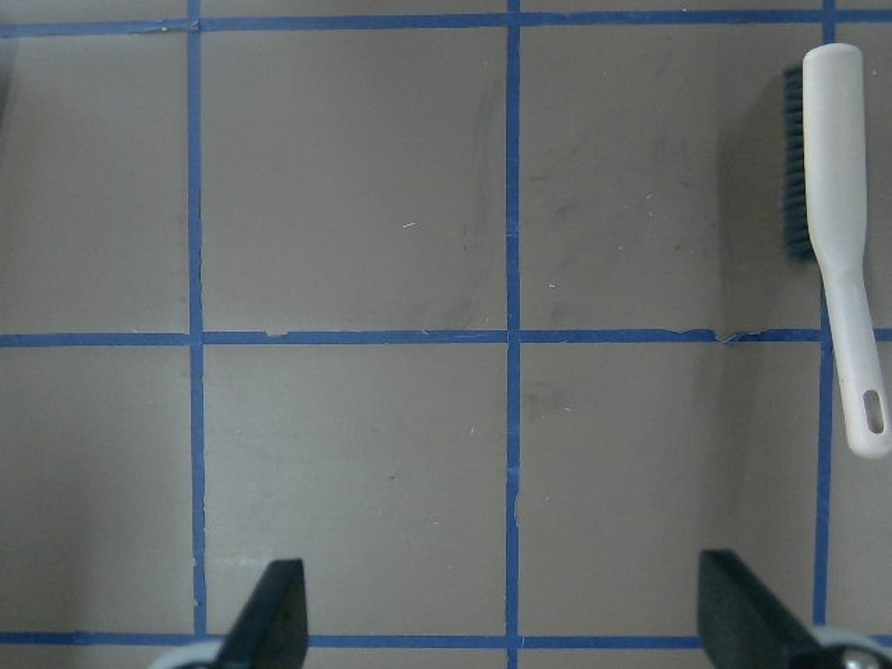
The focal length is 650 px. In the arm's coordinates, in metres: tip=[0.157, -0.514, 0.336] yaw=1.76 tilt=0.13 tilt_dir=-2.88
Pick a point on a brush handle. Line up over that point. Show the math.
Brush handle: pixel (831, 68)
Spot straight below the gripper: (473, 423)
Gap right in the image ≈ 0.241 m
Gap up in the image ≈ 0.240 m
Image right, in the arm's axes = (cos(yaw), sin(yaw)) = (cos(1.76), sin(1.76)) = (-0.188, 0.982)
Image up, in the arm's axes = (-sin(yaw), cos(yaw)) = (-0.982, -0.188)
Move = gap right × image right + gap up × image up = 0.241 × (-0.188, 0.982) + 0.240 × (-0.982, -0.188) = (-0.281, 0.192) m
Goal = tip + move = (0.157, -0.514) + (-0.281, 0.192) = (-0.124, -0.322) m
Length of the move = √((-0.281)² + 0.192²) = 0.340 m
Lined up already (within 0.02 m)? 0.340 ≥ 0.02, so no
